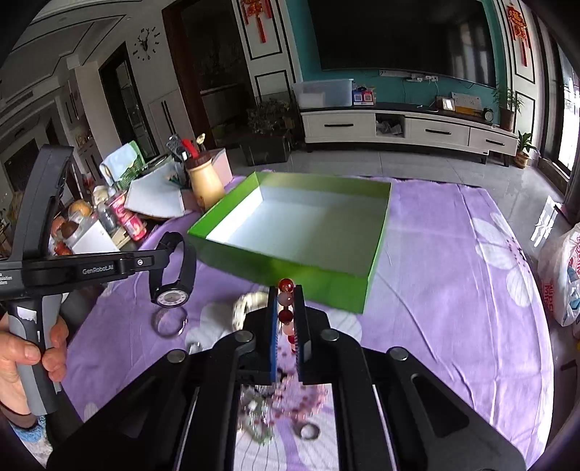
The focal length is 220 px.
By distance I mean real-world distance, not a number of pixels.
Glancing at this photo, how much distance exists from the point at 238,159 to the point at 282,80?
0.906 metres

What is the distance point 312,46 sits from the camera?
1434 millimetres

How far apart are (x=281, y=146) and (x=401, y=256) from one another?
1613 mm

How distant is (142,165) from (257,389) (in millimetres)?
746

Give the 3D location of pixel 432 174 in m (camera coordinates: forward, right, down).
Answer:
(1.306, 1.039, -0.440)

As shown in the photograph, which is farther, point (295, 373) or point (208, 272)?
point (208, 272)

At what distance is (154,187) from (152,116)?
2.804 meters

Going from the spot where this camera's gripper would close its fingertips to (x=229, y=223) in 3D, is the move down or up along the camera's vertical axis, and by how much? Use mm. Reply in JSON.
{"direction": "up", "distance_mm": 60}

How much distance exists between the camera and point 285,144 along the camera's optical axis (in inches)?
68.01

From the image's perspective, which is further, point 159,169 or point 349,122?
point 349,122

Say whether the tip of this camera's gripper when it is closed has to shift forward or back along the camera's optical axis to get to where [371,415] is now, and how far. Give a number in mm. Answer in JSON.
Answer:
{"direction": "back", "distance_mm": 90}

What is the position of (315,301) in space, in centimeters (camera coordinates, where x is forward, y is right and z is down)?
(27.9, 3.7, 8.5)

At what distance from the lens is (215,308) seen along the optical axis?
299mm

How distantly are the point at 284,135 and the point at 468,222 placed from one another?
160.1 centimetres

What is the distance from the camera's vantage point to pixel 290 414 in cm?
17.5

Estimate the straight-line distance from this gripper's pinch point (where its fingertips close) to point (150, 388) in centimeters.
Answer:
9.3

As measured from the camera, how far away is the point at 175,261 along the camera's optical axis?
0.395 metres

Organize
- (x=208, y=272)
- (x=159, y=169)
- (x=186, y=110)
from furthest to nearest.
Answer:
(x=186, y=110), (x=159, y=169), (x=208, y=272)

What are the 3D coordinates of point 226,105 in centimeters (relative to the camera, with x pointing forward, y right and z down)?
(305.0, -96.7, -207.8)

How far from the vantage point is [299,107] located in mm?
1627

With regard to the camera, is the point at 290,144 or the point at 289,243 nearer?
the point at 289,243

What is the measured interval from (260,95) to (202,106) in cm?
98.5

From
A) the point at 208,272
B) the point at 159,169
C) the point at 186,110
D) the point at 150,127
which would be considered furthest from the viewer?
the point at 150,127

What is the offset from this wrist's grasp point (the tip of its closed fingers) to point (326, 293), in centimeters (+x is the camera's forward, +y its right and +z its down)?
(12.3, 4.5, 3.1)

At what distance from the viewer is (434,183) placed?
439 millimetres

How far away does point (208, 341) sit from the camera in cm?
25.9

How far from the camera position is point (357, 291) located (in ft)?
0.731
